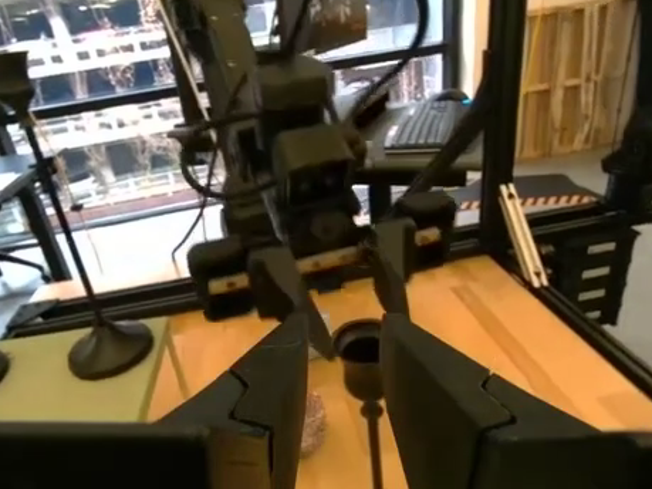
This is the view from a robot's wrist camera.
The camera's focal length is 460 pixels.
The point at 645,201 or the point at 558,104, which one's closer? the point at 645,201
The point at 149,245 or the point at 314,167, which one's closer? the point at 314,167
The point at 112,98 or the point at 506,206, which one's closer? the point at 506,206
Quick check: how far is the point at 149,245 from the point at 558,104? 313.4 cm
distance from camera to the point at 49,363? 37.4 cm
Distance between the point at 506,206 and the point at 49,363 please 60.6 cm
